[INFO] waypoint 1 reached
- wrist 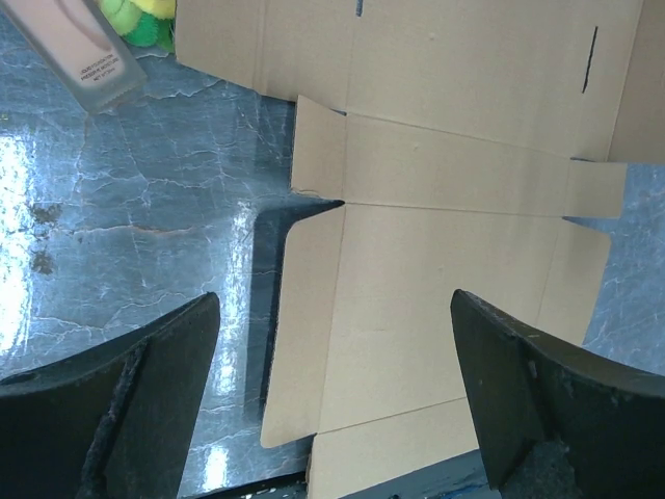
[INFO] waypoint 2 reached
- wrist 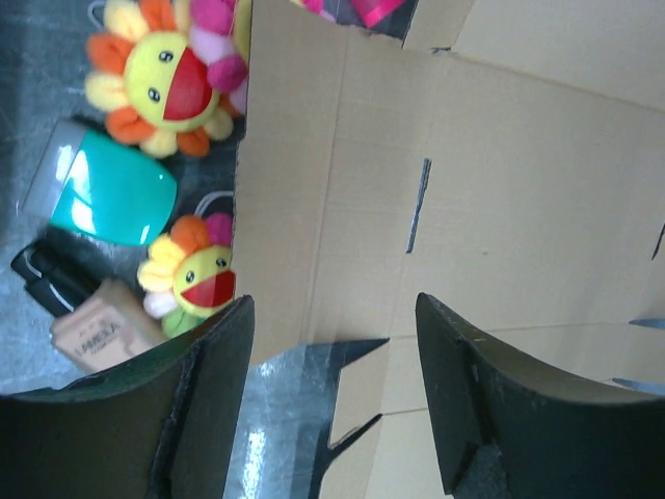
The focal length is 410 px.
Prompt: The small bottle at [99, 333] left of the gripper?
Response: Yes

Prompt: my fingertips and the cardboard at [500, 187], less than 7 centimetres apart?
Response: No

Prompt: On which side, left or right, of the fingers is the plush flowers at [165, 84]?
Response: Left

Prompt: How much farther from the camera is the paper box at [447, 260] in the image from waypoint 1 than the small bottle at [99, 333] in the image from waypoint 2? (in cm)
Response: 16.8 centimetres

